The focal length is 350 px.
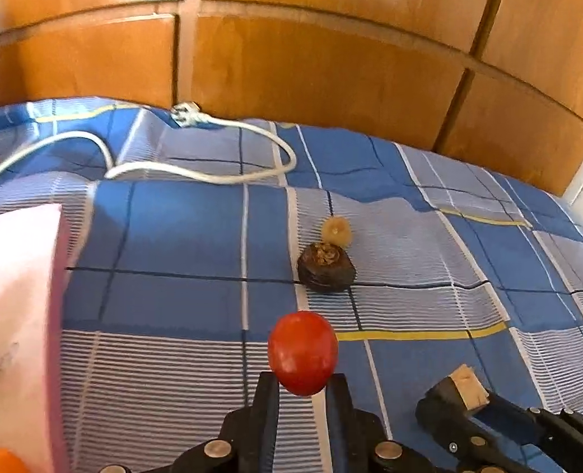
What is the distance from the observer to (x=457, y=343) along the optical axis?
0.734ft

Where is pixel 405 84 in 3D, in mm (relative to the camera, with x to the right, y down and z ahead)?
(155, -218, 431)

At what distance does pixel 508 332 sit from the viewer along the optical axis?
0.231 meters

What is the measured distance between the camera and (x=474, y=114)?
46.4cm

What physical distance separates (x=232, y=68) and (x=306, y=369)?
0.392 meters

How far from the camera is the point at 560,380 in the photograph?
209 mm

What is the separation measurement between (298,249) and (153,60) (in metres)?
0.309

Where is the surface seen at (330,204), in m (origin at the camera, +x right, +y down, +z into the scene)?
(0.035, -0.030, 0.311)

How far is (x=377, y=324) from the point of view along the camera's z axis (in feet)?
0.744

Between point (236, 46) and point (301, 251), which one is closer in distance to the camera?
point (301, 251)

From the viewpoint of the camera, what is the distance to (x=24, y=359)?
0.151m

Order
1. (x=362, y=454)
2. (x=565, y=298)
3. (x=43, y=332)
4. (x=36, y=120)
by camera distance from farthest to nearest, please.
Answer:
(x=36, y=120), (x=565, y=298), (x=43, y=332), (x=362, y=454)

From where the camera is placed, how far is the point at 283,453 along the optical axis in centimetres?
14.9

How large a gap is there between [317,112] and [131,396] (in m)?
0.404

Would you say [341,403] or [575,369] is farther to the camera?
[575,369]

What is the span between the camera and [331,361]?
11.3 cm

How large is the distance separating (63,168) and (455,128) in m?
0.524

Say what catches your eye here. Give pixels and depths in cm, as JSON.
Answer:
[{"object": "bedspread", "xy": [169, 233], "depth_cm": 25.6}, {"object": "red tomato", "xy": [303, 351], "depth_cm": 11.1}]
